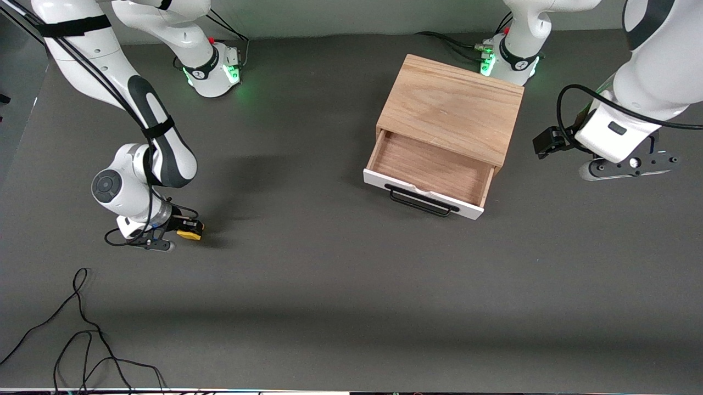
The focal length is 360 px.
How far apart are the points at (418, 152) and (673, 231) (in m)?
0.77
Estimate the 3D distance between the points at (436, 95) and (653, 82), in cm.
62.4
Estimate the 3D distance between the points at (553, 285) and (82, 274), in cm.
136.1
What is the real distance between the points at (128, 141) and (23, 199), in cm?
36.9
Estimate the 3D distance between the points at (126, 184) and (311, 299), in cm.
54.5
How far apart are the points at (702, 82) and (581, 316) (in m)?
0.80
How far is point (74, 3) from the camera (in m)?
0.60
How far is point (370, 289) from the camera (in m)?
1.02
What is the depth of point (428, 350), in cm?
95.5
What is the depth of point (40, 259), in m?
1.09
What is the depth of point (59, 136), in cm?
124.4
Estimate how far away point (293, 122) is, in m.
1.22
